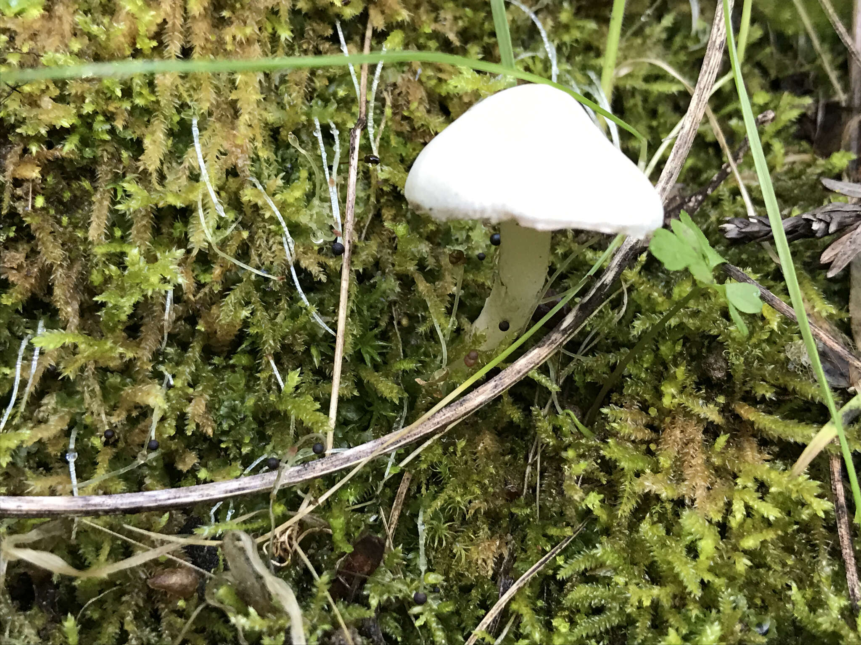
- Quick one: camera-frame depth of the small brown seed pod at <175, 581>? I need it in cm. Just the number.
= 5.5
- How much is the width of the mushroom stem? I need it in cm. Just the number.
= 0.4
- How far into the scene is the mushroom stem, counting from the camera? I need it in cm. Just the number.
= 6.6
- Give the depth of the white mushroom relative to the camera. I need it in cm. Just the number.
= 5.0
